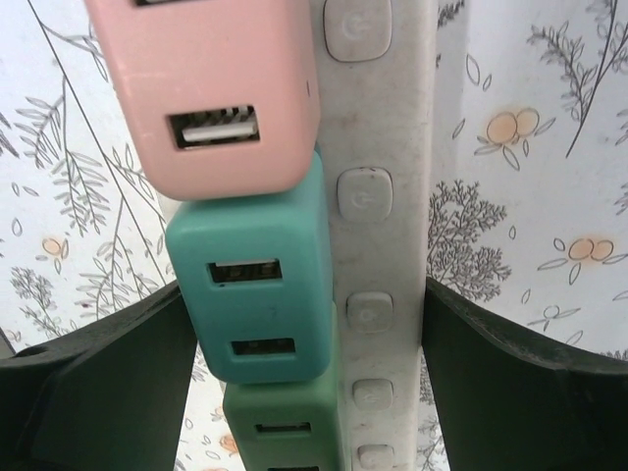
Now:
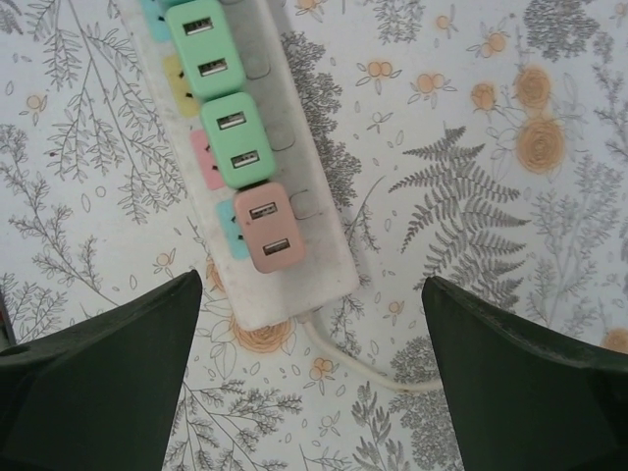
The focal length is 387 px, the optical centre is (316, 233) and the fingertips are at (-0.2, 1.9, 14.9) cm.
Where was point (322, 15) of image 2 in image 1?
[524, 156]
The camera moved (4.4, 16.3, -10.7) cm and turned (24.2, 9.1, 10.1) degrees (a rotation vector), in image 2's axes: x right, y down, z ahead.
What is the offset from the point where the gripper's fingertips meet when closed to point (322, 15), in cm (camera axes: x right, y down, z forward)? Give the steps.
In image 1: (524, 156)
Lens distortion: small
Without the rotation = (524, 156) rotated by (-24.2, -9.1, -10.1) degrees = (447, 293)
Parallax in y = 293 - 15 = 278 px
Pixels from centre = 293 - 233 = 60 px
Depth = (focal length * move down - pixels from centre * move ahead) / parallax = (387 * 16.3 - 60 * (-10.7)) / 278 = (6308.1 - (-642)) / 278 = 6950.1 / 278 = 25.0 cm
Right of the camera ≈ 0.4 cm
Down from the camera ≈ -14.3 cm
Offset = (right, down, depth) - fingertips = (0.4, -14.3, 25.0) - (-0.2, 1.9, 14.9) = (0.6, -16.2, 10.1) cm
Between the fingers? no
